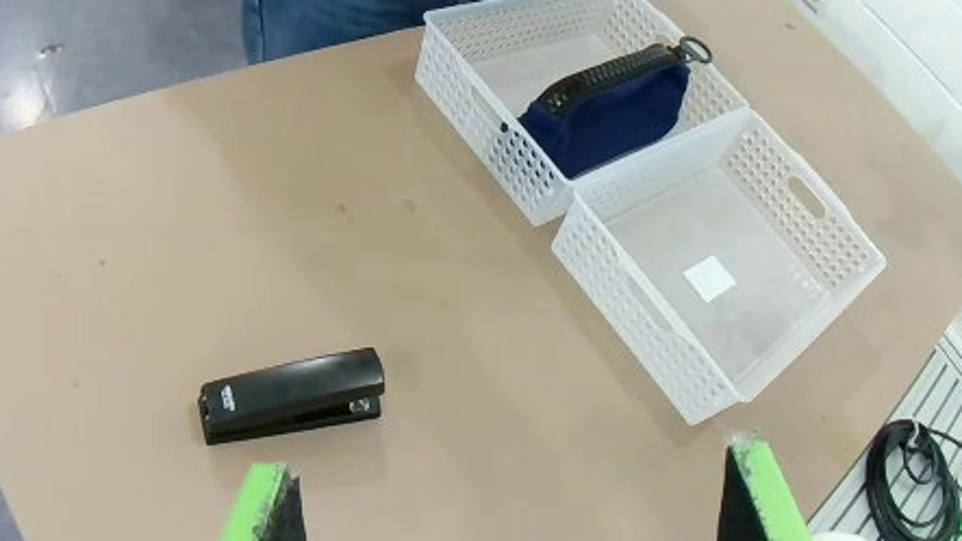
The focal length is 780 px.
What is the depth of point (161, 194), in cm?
55.8
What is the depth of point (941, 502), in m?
0.859
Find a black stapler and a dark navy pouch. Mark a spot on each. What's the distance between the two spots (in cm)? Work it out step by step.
Black stapler: pixel (326, 389), depth ≈ 47.0 cm
Dark navy pouch: pixel (622, 105), depth ≈ 71.4 cm
Offset across the image ≈ 31.7 cm
Depth offset = 71.4 - 47.0 = 24.4 cm
Straight-line distance = √(offset across the image² + depth offset²) = √(31.7² + 24.4²) = 40.0 cm
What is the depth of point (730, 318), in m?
0.695
